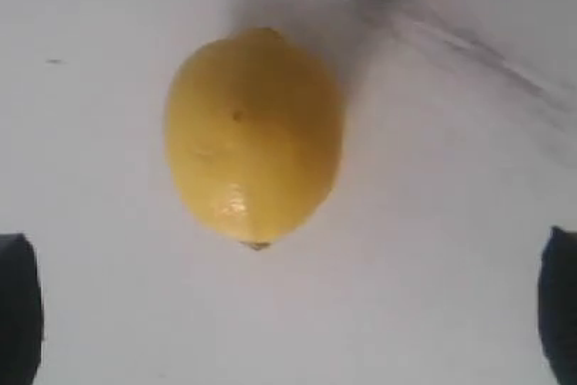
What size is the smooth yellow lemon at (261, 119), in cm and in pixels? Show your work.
True size ≈ 6.0 cm
Edges: (196, 218), (306, 53)
Apparent size = √((306 - 196)² + (218 - 53)²) = 198 px
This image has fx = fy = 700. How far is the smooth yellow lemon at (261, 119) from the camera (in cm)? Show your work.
Distance = focal length × true size / apparent size = 700 × 6.0 / 198 = 21.2 cm
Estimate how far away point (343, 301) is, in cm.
24.8
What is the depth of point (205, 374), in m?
0.259
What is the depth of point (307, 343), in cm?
25.1
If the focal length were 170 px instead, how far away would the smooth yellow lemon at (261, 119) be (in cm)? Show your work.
Distance = focal length × true size / apparent size = 170 × 6.0 / 198 = 5.2 cm
